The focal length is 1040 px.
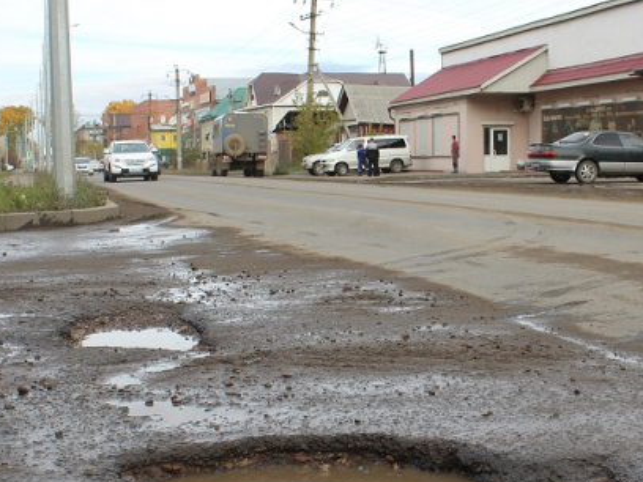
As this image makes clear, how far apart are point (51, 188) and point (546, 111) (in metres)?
28.6

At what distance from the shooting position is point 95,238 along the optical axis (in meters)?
15.2

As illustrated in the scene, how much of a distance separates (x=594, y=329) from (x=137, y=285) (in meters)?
4.47

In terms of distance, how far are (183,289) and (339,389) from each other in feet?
13.8

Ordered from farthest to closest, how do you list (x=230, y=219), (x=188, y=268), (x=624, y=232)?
(x=230, y=219) → (x=624, y=232) → (x=188, y=268)

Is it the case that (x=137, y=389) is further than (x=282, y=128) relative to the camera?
No

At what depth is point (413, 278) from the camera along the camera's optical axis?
9683 millimetres

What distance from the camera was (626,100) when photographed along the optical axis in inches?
1485

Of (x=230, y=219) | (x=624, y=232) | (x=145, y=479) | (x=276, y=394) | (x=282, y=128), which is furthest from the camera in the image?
(x=282, y=128)

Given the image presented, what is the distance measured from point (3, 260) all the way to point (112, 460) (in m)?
8.51

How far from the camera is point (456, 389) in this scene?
532cm

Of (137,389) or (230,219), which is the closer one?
(137,389)

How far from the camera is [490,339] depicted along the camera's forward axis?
6629 mm

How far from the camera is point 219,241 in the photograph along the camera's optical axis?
45.8 ft

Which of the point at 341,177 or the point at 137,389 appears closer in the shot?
the point at 137,389

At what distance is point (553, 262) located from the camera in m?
10.4

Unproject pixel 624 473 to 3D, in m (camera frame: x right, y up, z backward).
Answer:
(1.16, -0.89, -3.88)

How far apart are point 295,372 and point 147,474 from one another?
1710 mm

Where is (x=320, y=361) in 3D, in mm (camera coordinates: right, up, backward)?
(-3, -706, -6120)

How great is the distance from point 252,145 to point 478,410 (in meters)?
51.1

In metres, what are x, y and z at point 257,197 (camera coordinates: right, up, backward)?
(-1.52, 1.04, -25.47)

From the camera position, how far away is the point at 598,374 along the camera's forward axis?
219 inches

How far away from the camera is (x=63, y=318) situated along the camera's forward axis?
791 centimetres
